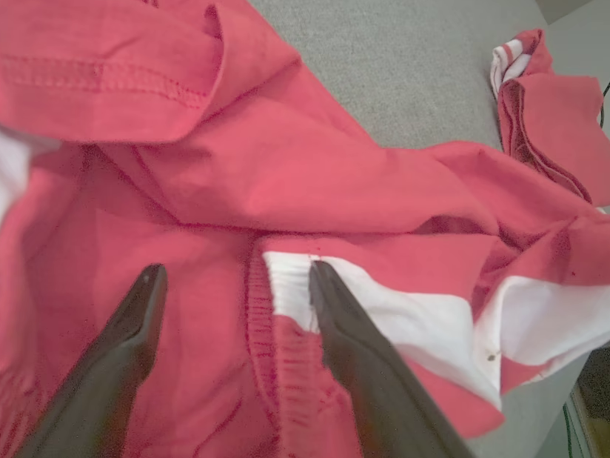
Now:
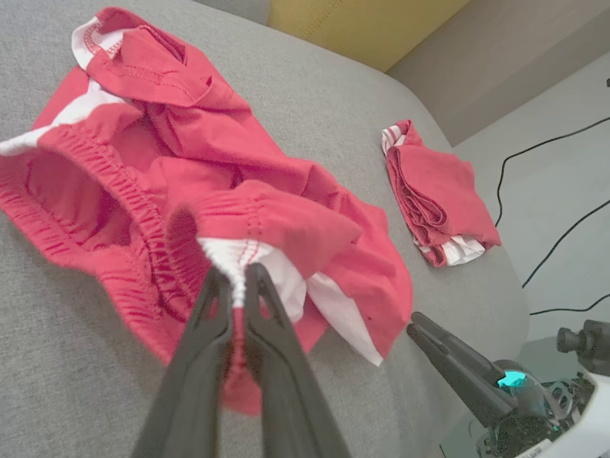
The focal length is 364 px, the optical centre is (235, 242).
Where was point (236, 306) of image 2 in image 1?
moved
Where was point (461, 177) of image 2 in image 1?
[590, 108]
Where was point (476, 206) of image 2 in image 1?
[606, 154]
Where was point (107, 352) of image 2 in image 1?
out of view
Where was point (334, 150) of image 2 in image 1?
[424, 101]
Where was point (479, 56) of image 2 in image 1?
out of view
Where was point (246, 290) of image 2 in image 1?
moved
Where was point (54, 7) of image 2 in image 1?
out of view
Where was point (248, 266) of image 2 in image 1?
moved
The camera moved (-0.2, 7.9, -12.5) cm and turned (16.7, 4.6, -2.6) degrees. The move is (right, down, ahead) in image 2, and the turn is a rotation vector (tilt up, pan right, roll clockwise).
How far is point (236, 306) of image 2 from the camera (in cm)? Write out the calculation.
Match in image 1: it moved, so can't triangulate
Estimated depth ≈ 8.6 cm
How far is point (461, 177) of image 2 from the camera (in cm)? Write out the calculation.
Match in image 1: (590, 108)
Lens distortion: too large to triangulate
Estimated depth ≈ 47.8 cm
